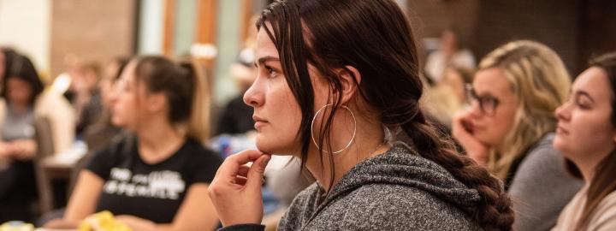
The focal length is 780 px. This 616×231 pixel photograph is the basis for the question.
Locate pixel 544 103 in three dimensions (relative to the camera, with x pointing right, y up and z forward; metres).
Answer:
(0.79, 0.04, 2.63)

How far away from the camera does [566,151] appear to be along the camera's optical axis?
6.90 feet

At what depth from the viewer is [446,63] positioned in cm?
729

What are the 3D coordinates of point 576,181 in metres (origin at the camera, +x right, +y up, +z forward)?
(0.81, -0.20, 2.38)

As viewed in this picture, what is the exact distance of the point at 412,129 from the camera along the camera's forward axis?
4.77 ft

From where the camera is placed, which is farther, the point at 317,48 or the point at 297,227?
the point at 297,227

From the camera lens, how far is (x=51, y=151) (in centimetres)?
499

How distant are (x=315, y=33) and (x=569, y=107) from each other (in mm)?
1025

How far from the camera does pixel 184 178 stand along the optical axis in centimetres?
297

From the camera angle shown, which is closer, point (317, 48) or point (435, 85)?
point (317, 48)

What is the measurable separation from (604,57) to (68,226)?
1.97 m

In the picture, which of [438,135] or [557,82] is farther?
[557,82]

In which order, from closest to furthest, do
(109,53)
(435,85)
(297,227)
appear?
(297,227) < (435,85) < (109,53)

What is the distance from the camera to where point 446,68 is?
22.2ft

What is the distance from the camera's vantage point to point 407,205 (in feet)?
4.17

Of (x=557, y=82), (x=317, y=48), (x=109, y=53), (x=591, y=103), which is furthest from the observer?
(x=109, y=53)

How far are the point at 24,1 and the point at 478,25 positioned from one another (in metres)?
7.03

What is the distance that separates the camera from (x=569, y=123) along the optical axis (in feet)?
6.86

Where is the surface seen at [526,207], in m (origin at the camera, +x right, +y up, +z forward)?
(0.65, -0.27, 2.33)

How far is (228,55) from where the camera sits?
1034 centimetres

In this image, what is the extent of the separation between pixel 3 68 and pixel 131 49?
504 centimetres

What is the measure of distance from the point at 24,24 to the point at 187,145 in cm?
912

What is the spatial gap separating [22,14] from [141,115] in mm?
9068
